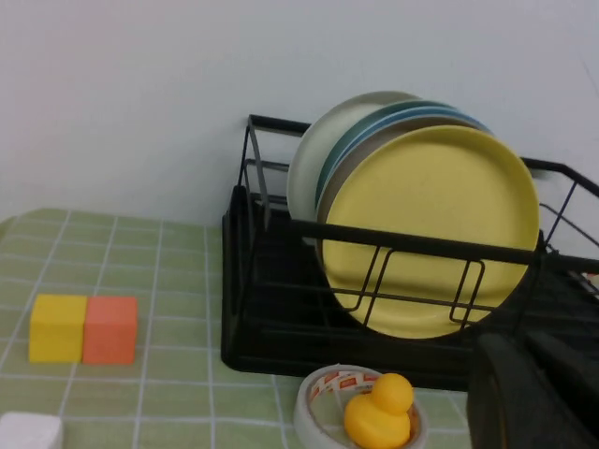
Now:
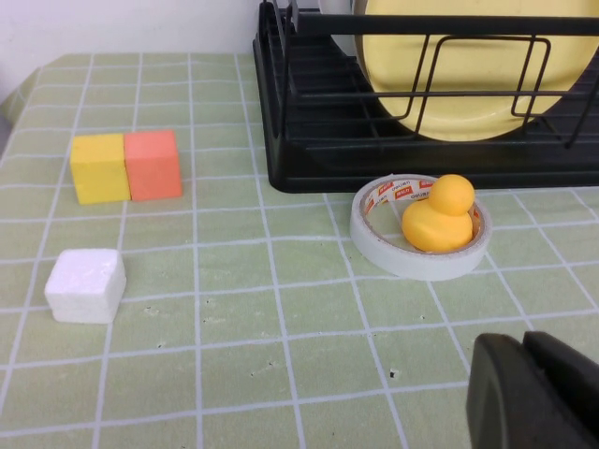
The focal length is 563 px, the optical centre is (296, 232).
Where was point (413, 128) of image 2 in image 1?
[361, 321]
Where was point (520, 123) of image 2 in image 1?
[458, 328]
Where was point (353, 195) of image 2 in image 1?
[300, 380]
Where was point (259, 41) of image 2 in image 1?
[229, 220]
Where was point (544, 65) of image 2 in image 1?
[479, 281]
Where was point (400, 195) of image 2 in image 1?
[344, 386]
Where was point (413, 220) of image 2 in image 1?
[355, 414]
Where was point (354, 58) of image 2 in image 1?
[313, 247]
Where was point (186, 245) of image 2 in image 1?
[129, 418]
